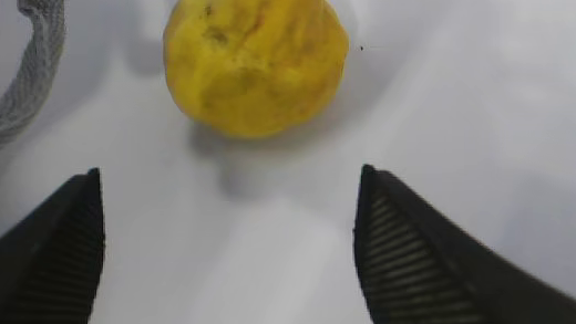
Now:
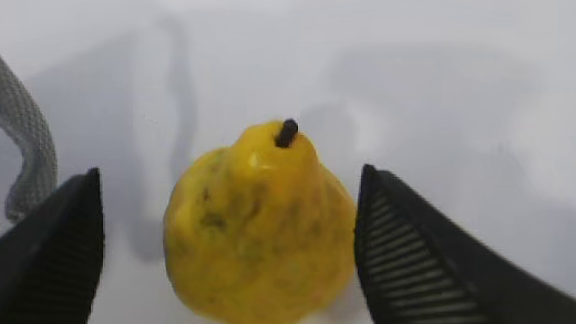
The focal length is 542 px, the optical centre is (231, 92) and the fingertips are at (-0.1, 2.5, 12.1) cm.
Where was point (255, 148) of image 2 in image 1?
out of view
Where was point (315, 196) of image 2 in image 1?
[313, 17]
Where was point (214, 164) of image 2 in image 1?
out of view
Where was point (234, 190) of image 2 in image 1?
[238, 5]
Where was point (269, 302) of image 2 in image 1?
[260, 110]
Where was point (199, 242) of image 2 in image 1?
[200, 54]
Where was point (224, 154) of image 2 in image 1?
out of view
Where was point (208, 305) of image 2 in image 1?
[204, 110]
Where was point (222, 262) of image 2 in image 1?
[220, 72]
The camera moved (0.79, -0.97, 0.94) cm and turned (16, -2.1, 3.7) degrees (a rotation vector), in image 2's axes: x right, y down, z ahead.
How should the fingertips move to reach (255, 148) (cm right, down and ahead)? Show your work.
In image 1: out of view, so can't triangulate
Depth by eye ≈ 16.9 cm
Right of the camera = (x - centre x) × depth / focal length = (255 - 231) × 16.9 / 542 = 0.7 cm
Down from the camera = (y - centre y) × depth / focal length = (148 - 92) × 16.9 / 542 = 1.7 cm
Offset = (right, down, depth) - fingertips = (0.7, 1.7, 16.9) - (-0.1, 2.5, 12.1) = (0.8, -0.8, 4.8) cm
Would the fingertips close on that exact spot? no
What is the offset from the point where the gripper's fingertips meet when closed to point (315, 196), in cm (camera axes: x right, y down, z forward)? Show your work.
In image 1: (313, 17)
Lens distortion: small
Corrected for the turn = (313, 17) rotated by (-16, 2.1, -3.7) degrees = (333, 163)
Shift in y = 163 - 196 = -33 px
Pixels from centre = 163 - 92 = 71 px
Depth = (focal length × move down - pixels from centre × move ahead) / shift = (542 × (-0.97) - 71 × 0.94) / (-33) = (-525.74 - 66.74) / (-33) = -592.48 / (-33) = 18.0 cm
Right of the camera = (x - centre x) × depth / focal length = (315 - 231) × 18.0 / 542 = 2.8 cm
Down from the camera = (y - centre y) × depth / focal length = (196 - 92) × 18.0 / 542 = 3.5 cm
Offset = (right, down, depth) - fingertips = (2.8, 3.5, 18.0) - (-0.1, 2.5, 12.1) = (2.9, 1.0, 5.9) cm
Would the fingertips close on that exact spot? no
